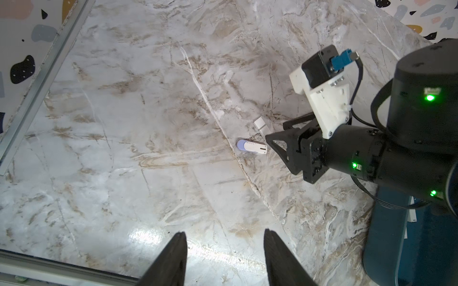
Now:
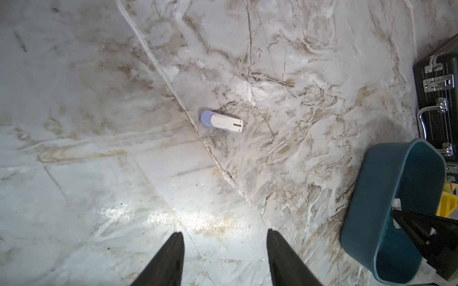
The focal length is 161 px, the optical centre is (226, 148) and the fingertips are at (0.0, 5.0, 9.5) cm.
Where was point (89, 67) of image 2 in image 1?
[173, 111]
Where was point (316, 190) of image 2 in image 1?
[332, 209]
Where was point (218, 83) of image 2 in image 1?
[249, 121]
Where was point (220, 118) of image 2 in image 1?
[250, 144]
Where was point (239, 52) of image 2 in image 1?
[264, 100]
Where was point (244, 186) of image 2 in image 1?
[268, 198]
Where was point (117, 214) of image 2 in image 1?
[177, 207]
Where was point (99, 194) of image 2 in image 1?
[168, 190]
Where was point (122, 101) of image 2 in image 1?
[189, 131]
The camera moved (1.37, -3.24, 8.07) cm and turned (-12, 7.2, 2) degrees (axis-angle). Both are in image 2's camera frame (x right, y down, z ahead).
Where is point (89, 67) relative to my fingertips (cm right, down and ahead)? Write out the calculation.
Match in image 1: (173, 111)
Lens distortion: small
Corrected for the turn = (173, 111) rotated by (12, -7.2, -2) degrees = (142, 72)
Disparity in x = 142 - 89 = 53 px
Pixels from centre = 142 - 226 = -84 px
Depth = (focal length * move right - pixels from centre * move ahead) / disparity = (161 * 1.37 - (-84) * 8.07) / 53 = (220.57 - (-677.88)) / 53 = 898.45 / 53 = 17.0 cm
Right of the camera ~ -14.5 cm
Down from the camera ~ -8.1 cm
From the fingertips = (right, down, depth) - fingertips = (-14.5, -8.1, 17.0) - (0.0, 5.0, 9.5) = (-14.5, -13.1, 7.5) cm
Would the fingertips close on that exact spot? no
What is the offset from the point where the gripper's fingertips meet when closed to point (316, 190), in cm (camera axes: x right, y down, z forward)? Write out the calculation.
Match in image 1: (332, 209)
Lens distortion: small
Corrected for the turn = (332, 209) rotated by (12, -7.2, -2) degrees = (302, 167)
Disparity in y = 167 - 190 = -23 px
Pixels from centre = 167 - 148 = 19 px
Depth = (focal length * move down - pixels from centre * move ahead) / disparity = (161 * (-3.24) - 19 * 8.07) / (-23) = (-521.64 - 153.33) / (-23) = -674.97 / (-23) = 29.3 cm
Right of the camera ~ 16.4 cm
Down from the camera ~ 7.1 cm
From the fingertips = (right, down, depth) - fingertips = (16.4, 7.1, 29.3) - (0.0, 5.0, 9.5) = (16.4, 2.1, 19.8) cm
Would the fingertips close on that exact spot? no
